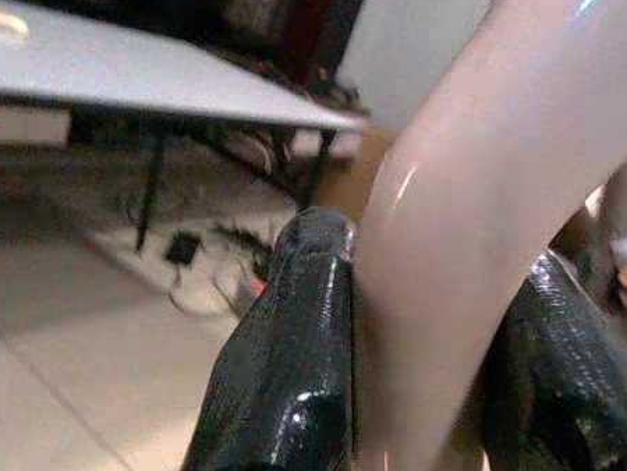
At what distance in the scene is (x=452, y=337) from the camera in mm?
67

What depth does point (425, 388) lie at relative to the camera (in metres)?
0.070

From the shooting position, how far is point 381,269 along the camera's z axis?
0.068 m

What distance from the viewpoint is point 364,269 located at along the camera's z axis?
70 mm

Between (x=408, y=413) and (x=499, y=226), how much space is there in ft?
0.089

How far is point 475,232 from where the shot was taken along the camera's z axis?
0.062 m

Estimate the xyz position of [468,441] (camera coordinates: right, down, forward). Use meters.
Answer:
(0.020, 0.026, 0.072)

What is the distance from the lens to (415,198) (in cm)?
6.4

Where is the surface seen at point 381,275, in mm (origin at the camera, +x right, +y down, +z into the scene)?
(8, 5, 68)

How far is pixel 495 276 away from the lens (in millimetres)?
63

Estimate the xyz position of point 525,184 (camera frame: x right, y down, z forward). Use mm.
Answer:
(23, -6, 60)

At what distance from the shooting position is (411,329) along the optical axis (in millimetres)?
68

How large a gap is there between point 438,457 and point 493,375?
0.015 metres

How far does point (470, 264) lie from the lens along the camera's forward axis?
2.50 inches
